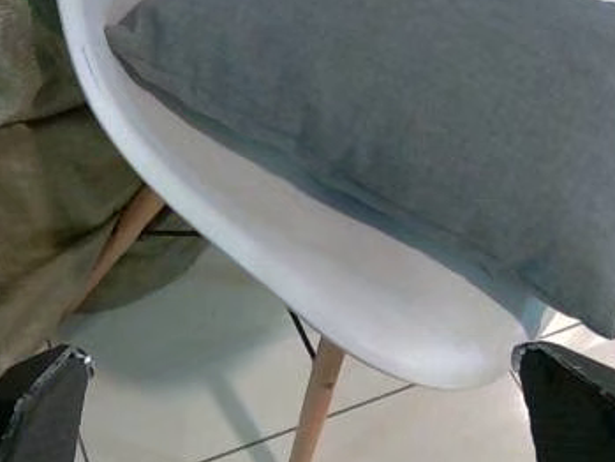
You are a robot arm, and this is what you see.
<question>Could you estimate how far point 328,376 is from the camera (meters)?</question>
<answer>0.709 m</answer>
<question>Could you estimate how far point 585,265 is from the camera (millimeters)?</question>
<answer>501 mm</answer>
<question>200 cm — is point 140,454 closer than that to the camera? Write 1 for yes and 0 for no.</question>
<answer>1</answer>
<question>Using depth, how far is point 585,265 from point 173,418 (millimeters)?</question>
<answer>556 mm</answer>
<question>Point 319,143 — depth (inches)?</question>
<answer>20.8 in</answer>
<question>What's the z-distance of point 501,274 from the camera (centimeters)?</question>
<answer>54.8 cm</answer>
